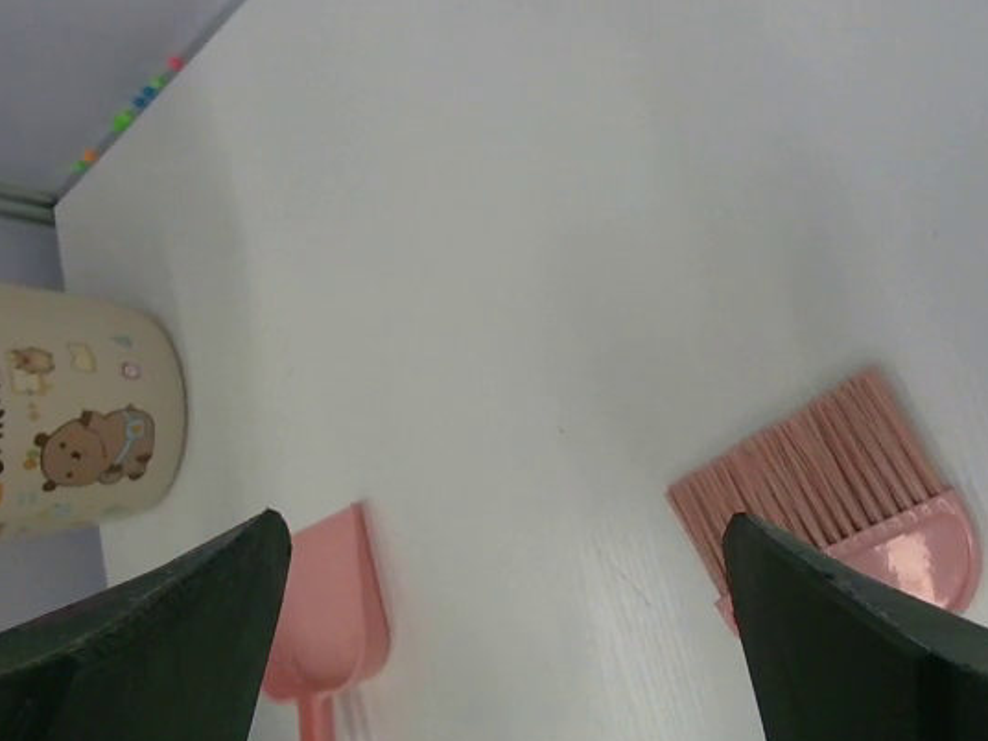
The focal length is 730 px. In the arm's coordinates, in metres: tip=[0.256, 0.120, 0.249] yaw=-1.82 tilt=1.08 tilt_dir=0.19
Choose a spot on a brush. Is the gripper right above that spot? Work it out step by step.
Brush: pixel (841, 472)
Going straight down, the gripper lands at: (822, 498)
Gap right in the picture ≈ 0.008 m
Gap up in the picture ≈ 0.012 m
Picture right, in the arm's axes = (cos(yaw), sin(yaw)) = (cos(-1.82), sin(-1.82)) = (-0.247, -0.969)
Picture up, in the arm's axes = (-sin(yaw), cos(yaw)) = (0.969, -0.247)
Move = gap right × picture right + gap up × picture up = 0.008 × (-0.247, -0.969) + 0.012 × (0.969, -0.247) = (0.010, -0.011) m
New position = tip + move = (0.256, 0.120) + (0.010, -0.011) = (0.266, 0.109) m
Length of the move = √(0.010² + (-0.011)²) = 0.015 m
Lined up (within 0.02 m)? 0.015 < 0.02, so yes
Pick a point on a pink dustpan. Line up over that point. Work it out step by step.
Pink dustpan: pixel (332, 627)
Going straight down, the gripper lands at: (822, 498)
Gap right in the picture ≈ -0.357 m
Gap up in the picture ≈ -0.109 m
Picture right, in the arm's axes = (cos(yaw), sin(yaw)) = (cos(-1.82), sin(-1.82)) = (-0.247, -0.969)
Picture up, in the arm's axes = (-sin(yaw), cos(yaw)) = (0.969, -0.247)
Move = gap right × picture right + gap up × picture up = -0.357 × (-0.247, -0.969) + (-0.109) × (0.969, -0.247) = (-0.017, 0.373) m
New position = tip + move = (0.256, 0.120) + (-0.017, 0.373) = (0.239, 0.493) m
Length of the move = √((-0.017)² + 0.373²) = 0.373 m
Lined up to begin with (within 0.02 m)? 0.373 ≥ 0.02, so no
